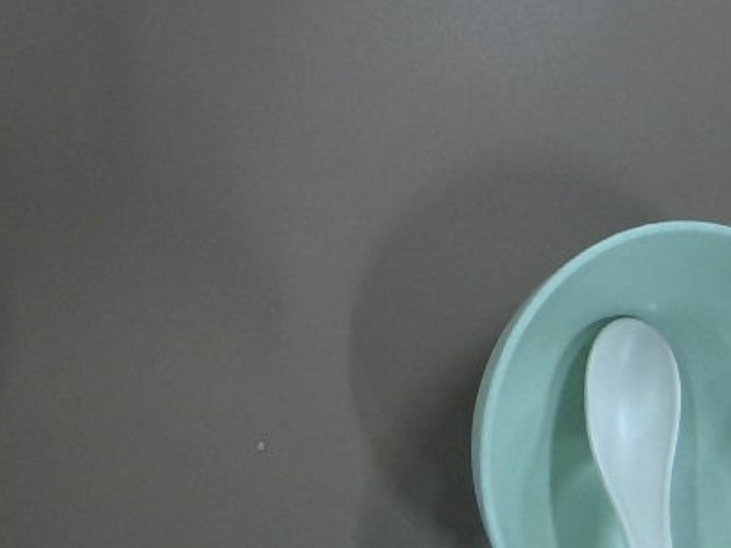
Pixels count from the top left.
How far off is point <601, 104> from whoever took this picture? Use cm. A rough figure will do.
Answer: Approx. 30 cm.
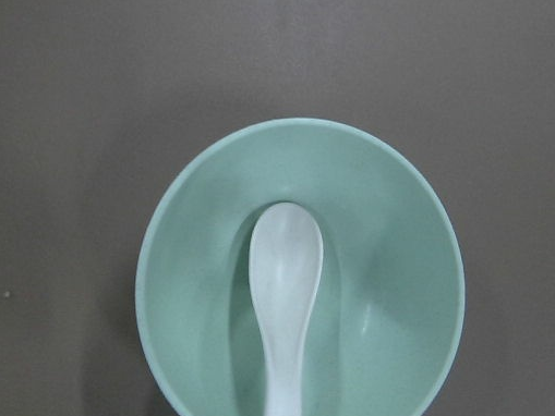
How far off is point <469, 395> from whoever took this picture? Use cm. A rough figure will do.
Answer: Approx. 27 cm.
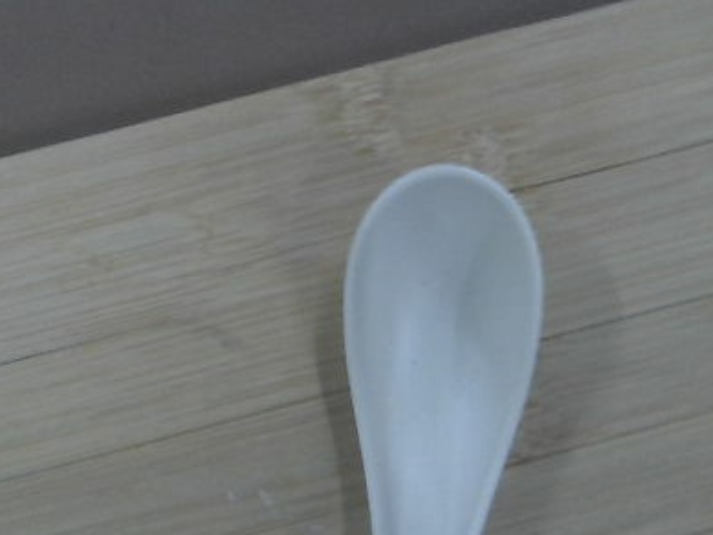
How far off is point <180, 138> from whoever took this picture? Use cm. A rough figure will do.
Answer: Approx. 17 cm.
